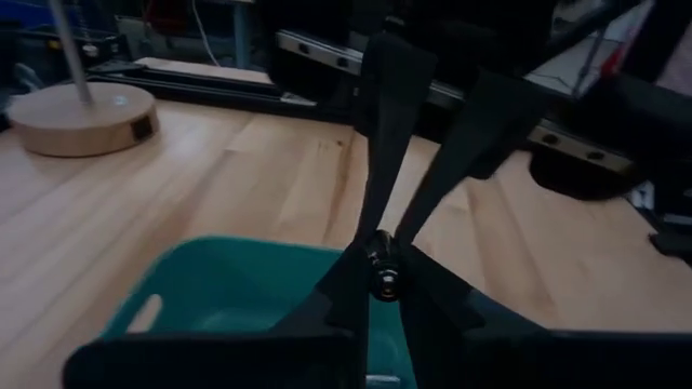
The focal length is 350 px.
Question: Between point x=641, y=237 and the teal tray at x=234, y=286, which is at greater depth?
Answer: Point x=641, y=237.

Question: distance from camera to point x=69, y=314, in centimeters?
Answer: 22.0 cm.

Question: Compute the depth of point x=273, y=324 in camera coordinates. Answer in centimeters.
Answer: 22.2 cm.

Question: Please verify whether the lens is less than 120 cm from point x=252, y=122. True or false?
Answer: True.

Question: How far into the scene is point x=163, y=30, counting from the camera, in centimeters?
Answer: 288.9 cm.

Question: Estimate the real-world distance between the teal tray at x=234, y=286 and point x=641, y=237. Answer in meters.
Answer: 0.391 m.

